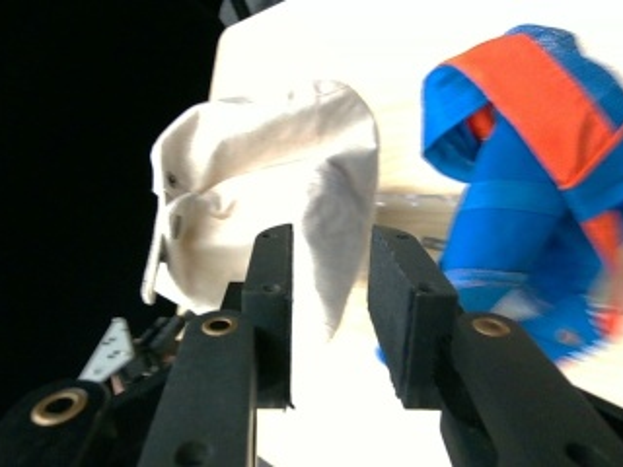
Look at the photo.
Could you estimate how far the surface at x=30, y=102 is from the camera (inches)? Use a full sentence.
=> In this image, the depth of the surface at x=30, y=102 is roughly 39.3 inches.
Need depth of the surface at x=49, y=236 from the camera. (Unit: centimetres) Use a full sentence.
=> Seen from the camera, the surface at x=49, y=236 lies at a depth of 106.3 centimetres.
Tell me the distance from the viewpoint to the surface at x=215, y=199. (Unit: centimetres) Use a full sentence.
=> The surface at x=215, y=199 has a depth from the camera of 24.1 centimetres.
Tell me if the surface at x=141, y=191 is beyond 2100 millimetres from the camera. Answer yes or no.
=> no
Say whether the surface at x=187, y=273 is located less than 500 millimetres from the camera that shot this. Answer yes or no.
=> yes
